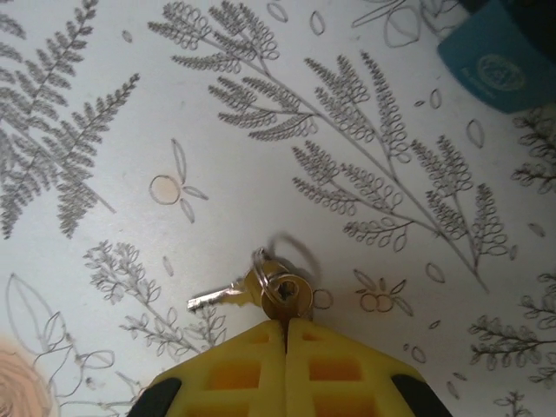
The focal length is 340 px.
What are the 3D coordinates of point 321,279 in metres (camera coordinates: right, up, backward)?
(0.011, -0.019, -0.092)

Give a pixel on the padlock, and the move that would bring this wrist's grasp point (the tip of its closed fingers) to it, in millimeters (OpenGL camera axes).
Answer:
(294,303), offset (3, 10, 1)

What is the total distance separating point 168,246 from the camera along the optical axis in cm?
9.4

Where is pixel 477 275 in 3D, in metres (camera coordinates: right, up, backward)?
(0.052, -0.018, -0.088)

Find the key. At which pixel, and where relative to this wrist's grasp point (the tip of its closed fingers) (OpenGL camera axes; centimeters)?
(228, 297), offset (-1.6, 1.1, -0.2)

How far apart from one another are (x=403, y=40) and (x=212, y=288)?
8.1 cm

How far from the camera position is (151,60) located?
0.088 m

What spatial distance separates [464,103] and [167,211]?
0.267 ft

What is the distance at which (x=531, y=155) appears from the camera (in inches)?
3.27

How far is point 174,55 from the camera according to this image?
0.286 feet

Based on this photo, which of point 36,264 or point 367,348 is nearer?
point 367,348

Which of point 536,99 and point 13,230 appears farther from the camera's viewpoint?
point 13,230

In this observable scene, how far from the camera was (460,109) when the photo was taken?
0.083 metres

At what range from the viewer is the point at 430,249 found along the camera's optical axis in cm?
8.8

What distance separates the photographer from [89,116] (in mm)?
91

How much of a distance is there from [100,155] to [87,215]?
17 mm

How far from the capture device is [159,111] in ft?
0.293

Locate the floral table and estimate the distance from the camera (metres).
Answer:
(105, 173), 0.093 metres

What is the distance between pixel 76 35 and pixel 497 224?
120mm

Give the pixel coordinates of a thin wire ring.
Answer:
[260, 268]
